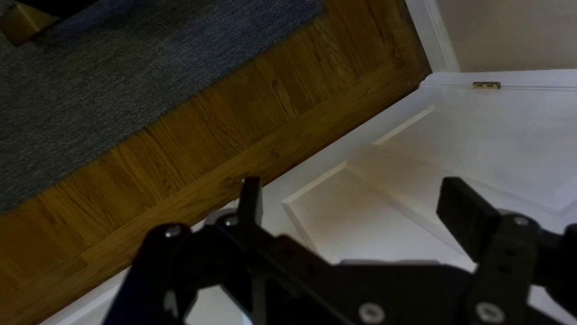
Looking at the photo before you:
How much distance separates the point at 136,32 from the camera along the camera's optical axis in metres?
1.050

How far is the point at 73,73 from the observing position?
1.033 meters

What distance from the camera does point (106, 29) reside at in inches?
40.45

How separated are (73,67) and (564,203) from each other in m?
1.271

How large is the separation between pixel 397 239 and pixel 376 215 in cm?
11.0

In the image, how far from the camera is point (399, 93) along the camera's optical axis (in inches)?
52.97

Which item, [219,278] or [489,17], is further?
[489,17]

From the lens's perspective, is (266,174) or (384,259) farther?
(266,174)

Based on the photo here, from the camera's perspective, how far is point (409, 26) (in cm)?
129.4

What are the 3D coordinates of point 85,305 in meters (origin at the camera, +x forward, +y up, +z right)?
(1.130, -0.485, -0.699)

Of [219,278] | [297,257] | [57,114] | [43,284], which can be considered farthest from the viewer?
[43,284]

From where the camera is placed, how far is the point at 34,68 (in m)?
1.006

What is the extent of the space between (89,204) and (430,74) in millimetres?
1383

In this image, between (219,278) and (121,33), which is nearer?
(219,278)

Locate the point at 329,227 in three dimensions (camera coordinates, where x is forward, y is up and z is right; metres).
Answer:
(0.805, -0.156, 0.094)

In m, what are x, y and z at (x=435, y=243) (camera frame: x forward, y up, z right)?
(0.587, -0.143, 0.257)

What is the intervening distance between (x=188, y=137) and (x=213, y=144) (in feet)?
0.297

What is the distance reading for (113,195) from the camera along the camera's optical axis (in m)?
1.154

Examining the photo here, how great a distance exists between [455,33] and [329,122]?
53.2cm

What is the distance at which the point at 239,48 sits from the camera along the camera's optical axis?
114.3 cm

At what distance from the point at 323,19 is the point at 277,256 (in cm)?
124.3

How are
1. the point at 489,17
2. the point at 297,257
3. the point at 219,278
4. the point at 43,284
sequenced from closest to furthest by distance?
1. the point at 297,257
2. the point at 219,278
3. the point at 489,17
4. the point at 43,284

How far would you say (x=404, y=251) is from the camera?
609mm
